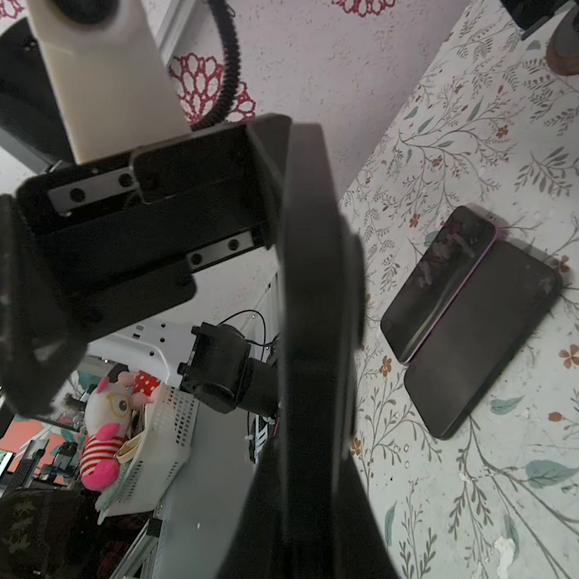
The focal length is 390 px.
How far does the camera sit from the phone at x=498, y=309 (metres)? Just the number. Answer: 0.292
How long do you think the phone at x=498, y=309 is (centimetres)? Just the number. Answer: 14.6
